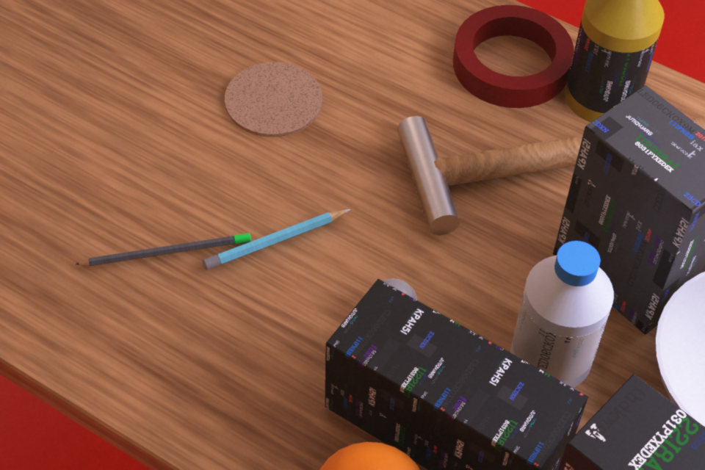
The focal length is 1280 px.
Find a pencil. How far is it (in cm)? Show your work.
Position in the image: (166, 250)
Edge pixels: (76, 264), (250, 237)
Span in the image = √((250 − 76)² + (264 − 237)²) = 176 px
Actual span ≈ 14.2 cm
Depth = focal length × actual span / span in the image = 1280 × 14.2 / 176 = 103.3 cm
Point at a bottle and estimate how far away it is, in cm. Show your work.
Position in the image: (564, 313)
Edge pixels: (523, 296), (605, 323)
Span in the image = √((605 − 523)² + (323 − 296)²) = 86 px
Actual span ≈ 6.2 cm
Depth = focal length × actual span / span in the image = 1280 × 6.2 / 86 = 92.3 cm
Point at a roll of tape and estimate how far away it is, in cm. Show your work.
Position in the image: (503, 84)
Edge pixels: (455, 44), (570, 67)
Span in the image = √((570 − 455)² + (67 − 44)²) = 117 px
Actual span ≈ 10.6 cm
Depth = focal length × actual span / span in the image = 1280 × 10.6 / 117 = 116.0 cm
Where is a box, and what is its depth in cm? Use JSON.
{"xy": [640, 203], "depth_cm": 92.5}
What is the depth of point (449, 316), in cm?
101.8
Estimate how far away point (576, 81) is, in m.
1.13
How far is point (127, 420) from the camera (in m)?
0.96
